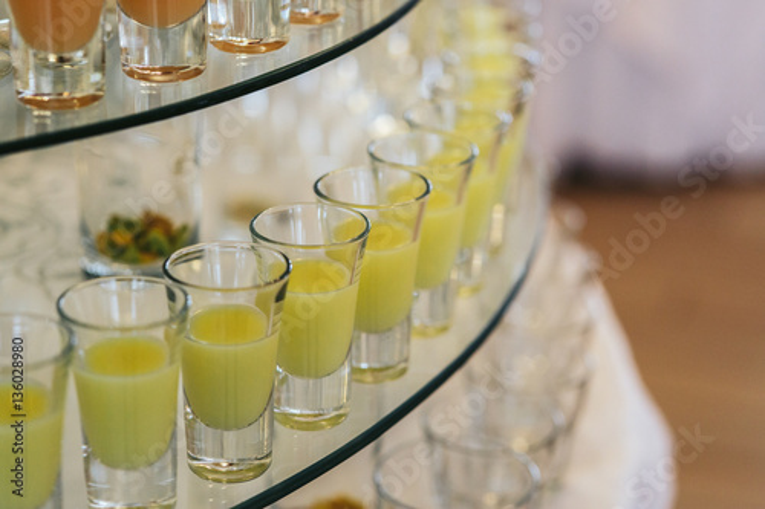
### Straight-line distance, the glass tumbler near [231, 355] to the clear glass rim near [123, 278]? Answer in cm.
4.8 centimetres

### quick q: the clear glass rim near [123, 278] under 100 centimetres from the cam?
Yes

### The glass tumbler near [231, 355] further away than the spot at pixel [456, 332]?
No

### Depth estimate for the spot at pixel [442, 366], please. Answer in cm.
70.1 centimetres

